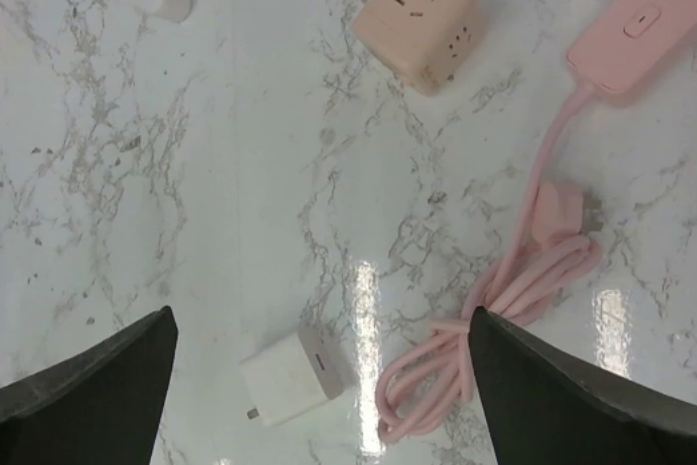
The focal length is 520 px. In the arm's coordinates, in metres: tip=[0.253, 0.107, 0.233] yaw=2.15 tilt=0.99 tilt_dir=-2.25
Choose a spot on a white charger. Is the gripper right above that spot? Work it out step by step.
White charger: pixel (293, 378)
Going straight down, the gripper lands at: (463, 295)
Error right in the image: about -0.112 m
Error up in the image: about -0.058 m
Image right, in the arm's axes = (cos(yaw), sin(yaw)) = (cos(2.15), sin(2.15)) = (-0.547, 0.837)
Image up, in the arm's axes = (-sin(yaw), cos(yaw)) = (-0.837, -0.547)
Move = error right * image right + error up * image up = -0.112 * (-0.547, 0.837) + (-0.058) * (-0.837, -0.547) = (0.110, -0.062) m
Goal = tip + move = (0.253, 0.107) + (0.110, -0.062) = (0.363, 0.045) m
Length of the move = sqrt(0.110^2 + (-0.062)^2) = 0.126 m
Lined up (within 0.02 m)? 0.126 >= 0.02, so no
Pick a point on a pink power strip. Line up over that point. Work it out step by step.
Pink power strip: pixel (664, 14)
Going straight down, the gripper lands at: (463, 295)
Error right in the image: about 0.117 m
Error up in the image: about 0.153 m
Image right, in the arm's axes = (cos(yaw), sin(yaw)) = (cos(2.15), sin(2.15)) = (-0.547, 0.837)
Image up, in the arm's axes = (-sin(yaw), cos(yaw)) = (-0.837, -0.547)
Move = error right * image right + error up * image up = 0.117 * (-0.547, 0.837) + 0.153 * (-0.837, -0.547) = (-0.192, 0.014) m
Goal = tip + move = (0.253, 0.107) + (-0.192, 0.014) = (0.061, 0.121) m
Length of the move = sqrt((-0.192)^2 + 0.014^2) = 0.193 m
Lined up before moving (within 0.02 m)? 0.193 >= 0.02, so no
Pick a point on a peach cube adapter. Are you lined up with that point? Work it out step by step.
Peach cube adapter: pixel (423, 20)
Going straight down, the gripper lands at: (463, 295)
Error right in the image: about -0.008 m
Error up in the image: about 0.162 m
Image right, in the arm's axes = (cos(yaw), sin(yaw)) = (cos(2.15), sin(2.15)) = (-0.547, 0.837)
Image up, in the arm's axes = (-sin(yaw), cos(yaw)) = (-0.837, -0.547)
Move = error right * image right + error up * image up = -0.008 * (-0.547, 0.837) + 0.162 * (-0.837, -0.547) = (-0.131, -0.095) m
Goal = tip + move = (0.253, 0.107) + (-0.131, -0.095) = (0.122, 0.012) m
Length of the move = sqrt((-0.131)^2 + (-0.095)^2) = 0.162 m
Lined up (within 0.02 m)? 0.162 >= 0.02, so no
